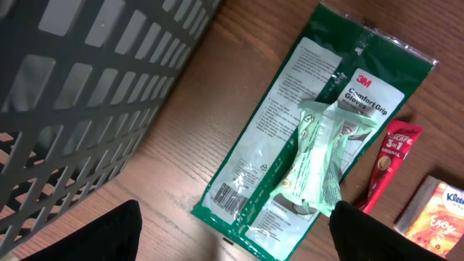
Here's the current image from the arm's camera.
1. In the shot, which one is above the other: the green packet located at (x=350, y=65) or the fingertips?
the green packet located at (x=350, y=65)
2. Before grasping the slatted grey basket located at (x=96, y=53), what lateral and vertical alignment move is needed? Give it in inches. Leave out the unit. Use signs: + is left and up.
(2.6, 2.2)
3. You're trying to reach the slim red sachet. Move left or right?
right
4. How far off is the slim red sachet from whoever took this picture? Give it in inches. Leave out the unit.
10.2
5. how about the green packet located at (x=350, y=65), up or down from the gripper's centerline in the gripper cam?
up
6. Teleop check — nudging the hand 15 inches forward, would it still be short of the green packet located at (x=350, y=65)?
nope
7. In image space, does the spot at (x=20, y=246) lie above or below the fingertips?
below
